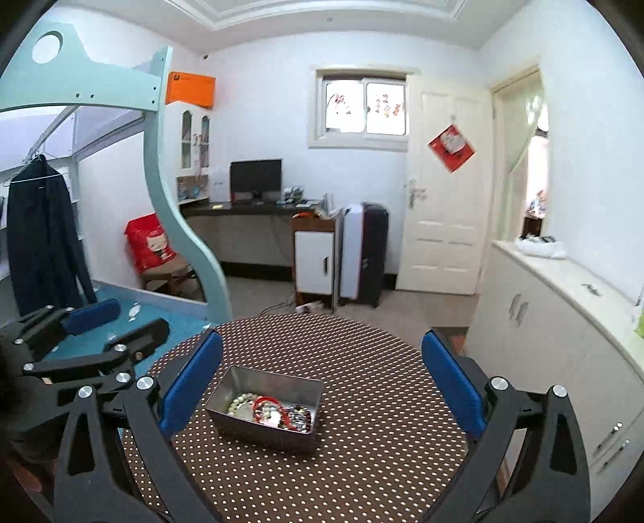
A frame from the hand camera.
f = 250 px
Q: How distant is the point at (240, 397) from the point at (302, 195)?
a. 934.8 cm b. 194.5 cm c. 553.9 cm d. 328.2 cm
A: b
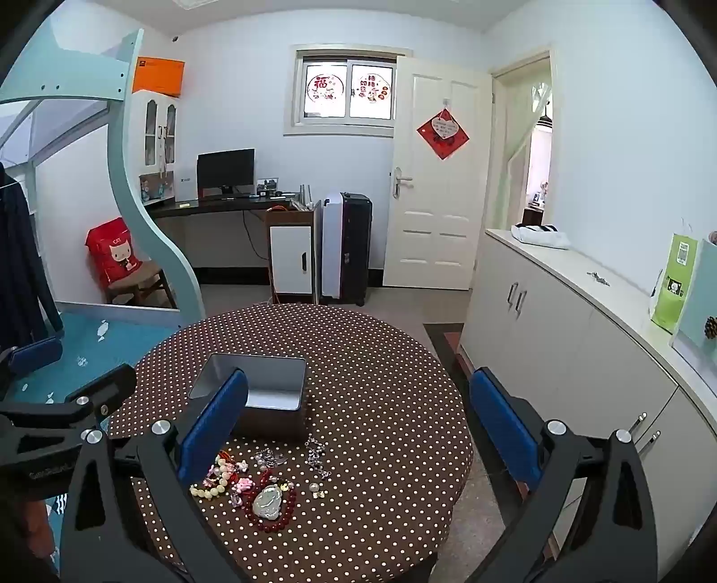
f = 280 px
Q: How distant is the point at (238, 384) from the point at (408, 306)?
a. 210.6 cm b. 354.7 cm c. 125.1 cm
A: a
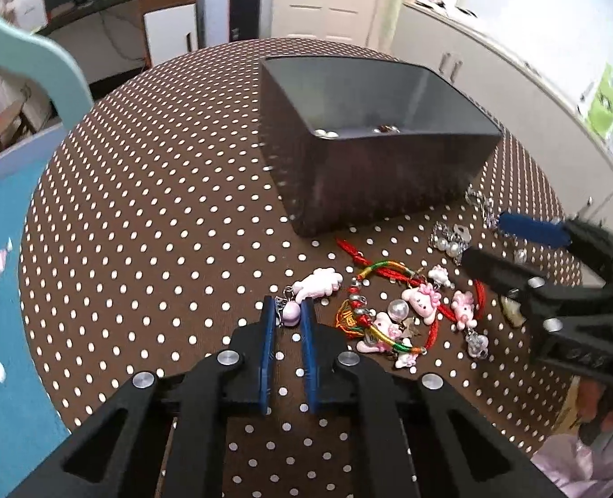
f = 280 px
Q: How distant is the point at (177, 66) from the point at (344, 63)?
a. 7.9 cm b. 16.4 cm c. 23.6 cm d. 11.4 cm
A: c
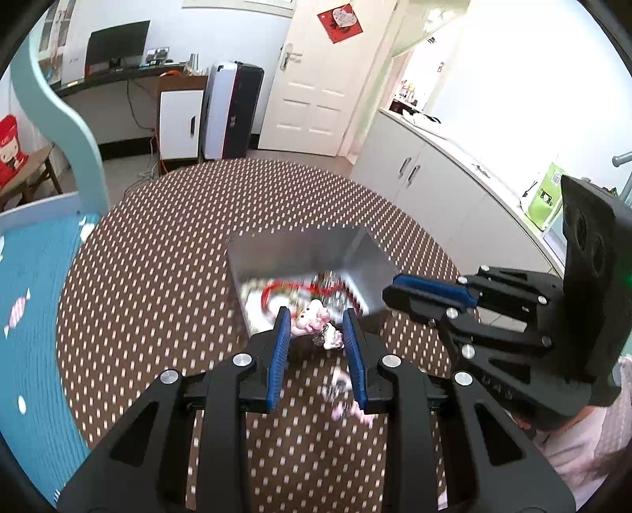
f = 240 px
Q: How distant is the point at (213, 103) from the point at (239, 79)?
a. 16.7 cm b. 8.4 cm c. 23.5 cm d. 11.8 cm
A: c
